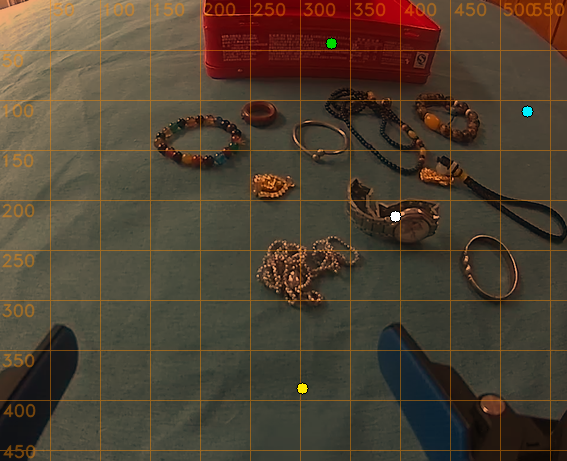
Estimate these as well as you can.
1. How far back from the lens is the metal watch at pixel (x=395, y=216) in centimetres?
About 22.4 cm.
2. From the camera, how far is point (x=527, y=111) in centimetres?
About 38.0 cm.
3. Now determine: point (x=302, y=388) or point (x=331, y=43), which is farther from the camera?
Point (x=331, y=43).
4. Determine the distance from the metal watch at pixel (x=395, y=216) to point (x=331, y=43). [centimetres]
About 20.2 cm.
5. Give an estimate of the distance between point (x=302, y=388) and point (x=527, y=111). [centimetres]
About 43.9 cm.
